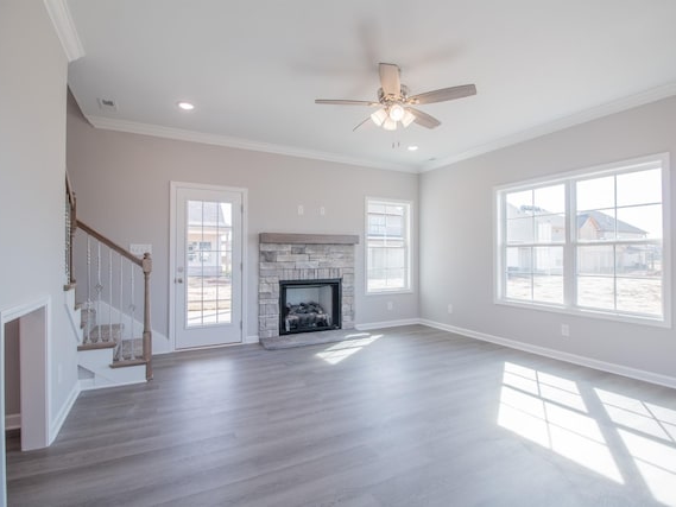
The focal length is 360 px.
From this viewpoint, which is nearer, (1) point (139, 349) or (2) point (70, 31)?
(2) point (70, 31)

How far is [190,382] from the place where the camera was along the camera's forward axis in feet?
11.8

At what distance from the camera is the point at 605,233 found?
397 centimetres

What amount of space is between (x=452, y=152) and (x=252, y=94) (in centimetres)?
328

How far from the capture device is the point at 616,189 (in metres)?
3.86

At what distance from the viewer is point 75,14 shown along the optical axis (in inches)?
97.5

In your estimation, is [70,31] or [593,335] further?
[593,335]

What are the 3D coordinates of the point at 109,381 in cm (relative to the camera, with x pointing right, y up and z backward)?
(-221, -124, -351)

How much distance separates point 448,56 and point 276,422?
127 inches

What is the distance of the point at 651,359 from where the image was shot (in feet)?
11.6

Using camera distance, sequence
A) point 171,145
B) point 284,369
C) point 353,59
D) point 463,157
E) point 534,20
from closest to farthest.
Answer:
point 534,20 → point 353,59 → point 284,369 → point 171,145 → point 463,157

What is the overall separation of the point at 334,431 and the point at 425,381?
1.33m

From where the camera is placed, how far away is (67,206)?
3360 millimetres

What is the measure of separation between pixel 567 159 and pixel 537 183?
17.3 inches

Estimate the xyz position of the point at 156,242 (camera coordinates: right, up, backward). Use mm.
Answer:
(-2327, 138, -4634)

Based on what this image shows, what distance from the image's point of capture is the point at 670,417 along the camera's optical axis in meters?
2.77

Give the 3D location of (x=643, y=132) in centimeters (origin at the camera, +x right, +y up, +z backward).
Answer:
(310, 123, -359)

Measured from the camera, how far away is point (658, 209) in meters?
3.53

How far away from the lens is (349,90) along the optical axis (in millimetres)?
3522

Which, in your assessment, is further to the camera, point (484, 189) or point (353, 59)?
point (484, 189)

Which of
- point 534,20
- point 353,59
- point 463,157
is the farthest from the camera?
point 463,157

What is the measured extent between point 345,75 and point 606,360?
13.3 feet

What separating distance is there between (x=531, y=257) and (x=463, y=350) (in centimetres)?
155
